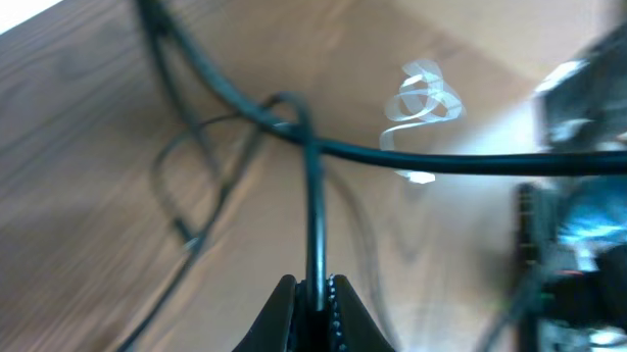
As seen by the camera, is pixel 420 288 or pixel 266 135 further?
pixel 266 135

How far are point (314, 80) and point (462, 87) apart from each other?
32.5 centimetres

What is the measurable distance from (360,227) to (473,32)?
576mm

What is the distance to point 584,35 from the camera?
66.5 cm

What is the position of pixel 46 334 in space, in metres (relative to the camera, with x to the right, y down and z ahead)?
(-0.219, 0.130, 0.270)

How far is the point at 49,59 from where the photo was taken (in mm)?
398

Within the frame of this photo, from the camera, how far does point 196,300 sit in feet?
1.043

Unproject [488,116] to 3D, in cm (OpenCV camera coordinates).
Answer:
(33.9, -11.5, 63.8)

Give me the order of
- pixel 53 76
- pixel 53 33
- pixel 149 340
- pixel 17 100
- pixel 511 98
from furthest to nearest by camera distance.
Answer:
1. pixel 511 98
2. pixel 53 33
3. pixel 53 76
4. pixel 17 100
5. pixel 149 340

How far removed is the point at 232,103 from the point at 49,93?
206mm

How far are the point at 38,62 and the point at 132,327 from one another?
1.086ft

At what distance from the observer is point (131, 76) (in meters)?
0.424

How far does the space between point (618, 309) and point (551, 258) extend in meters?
0.146

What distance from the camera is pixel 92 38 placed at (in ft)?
1.422

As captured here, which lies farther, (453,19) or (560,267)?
(453,19)

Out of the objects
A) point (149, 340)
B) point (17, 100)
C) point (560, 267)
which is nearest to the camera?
point (149, 340)

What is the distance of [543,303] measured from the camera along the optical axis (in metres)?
0.405

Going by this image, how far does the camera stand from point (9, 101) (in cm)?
35.7

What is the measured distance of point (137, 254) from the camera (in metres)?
0.322

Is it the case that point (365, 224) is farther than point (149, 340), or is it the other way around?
point (365, 224)

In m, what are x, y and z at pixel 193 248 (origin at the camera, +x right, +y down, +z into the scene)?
(-0.124, 0.075, 0.341)

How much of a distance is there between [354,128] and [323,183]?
119mm

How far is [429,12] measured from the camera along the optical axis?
0.732 m
